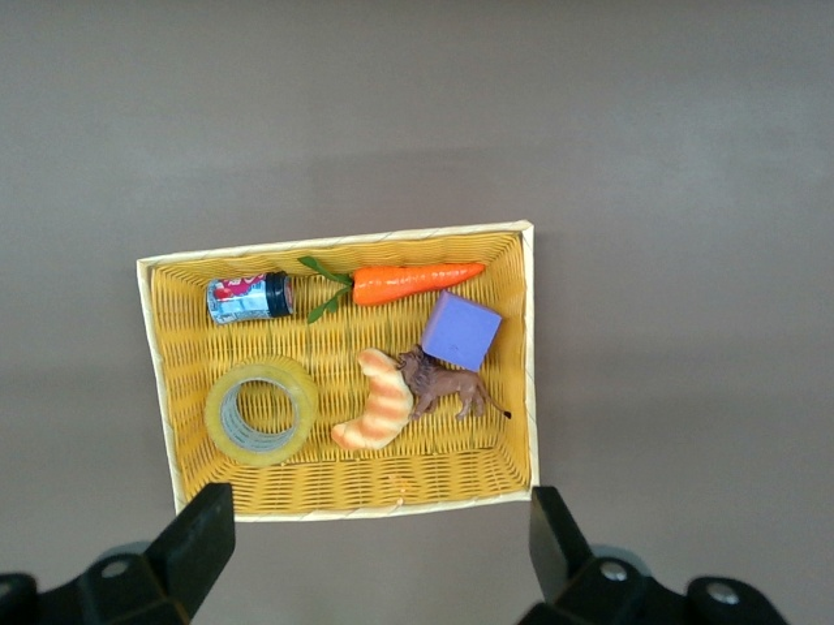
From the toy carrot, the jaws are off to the right as seen in the photo.
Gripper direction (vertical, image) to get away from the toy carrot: down.
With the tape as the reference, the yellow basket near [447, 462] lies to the right in the picture.
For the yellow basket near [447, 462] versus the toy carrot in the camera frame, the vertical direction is down.
